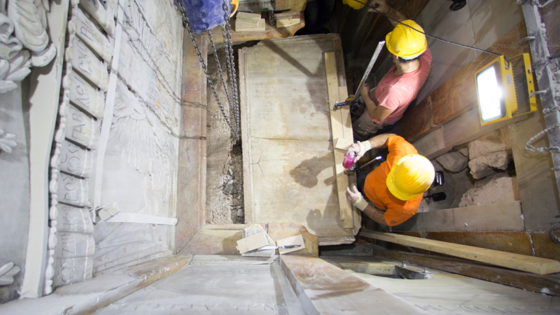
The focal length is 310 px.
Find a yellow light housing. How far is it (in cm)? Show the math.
Pixel: (505, 89)
Opposite edges: (483, 125), (525, 53)
Size in pixels = sqrt((525 - 483)^2 + (125 - 53)^2) = 83 px
Physical size: about 42.7 cm
Depth = focal length * physical size / size in pixels = 310 * 42.7 / 83 = 159.5 cm
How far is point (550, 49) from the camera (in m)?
1.432
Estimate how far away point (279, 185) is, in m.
2.348
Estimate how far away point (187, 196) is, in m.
2.144
